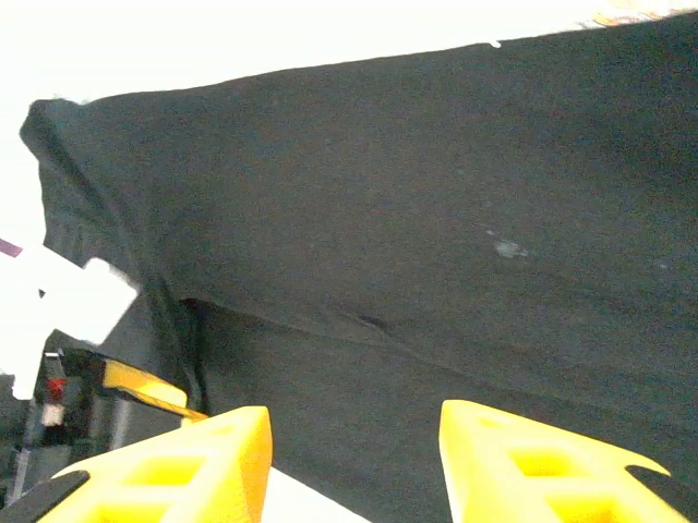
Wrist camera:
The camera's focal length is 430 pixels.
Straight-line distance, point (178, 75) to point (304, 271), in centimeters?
Roughly 18.2 centimeters
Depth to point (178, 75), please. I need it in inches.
Roughly 12.2 inches
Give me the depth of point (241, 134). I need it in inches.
Roughly 11.0 inches
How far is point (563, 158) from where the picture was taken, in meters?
Roughly 0.174 meters
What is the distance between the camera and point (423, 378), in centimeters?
Roughly 21.8 centimeters
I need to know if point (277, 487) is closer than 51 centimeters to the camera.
Yes
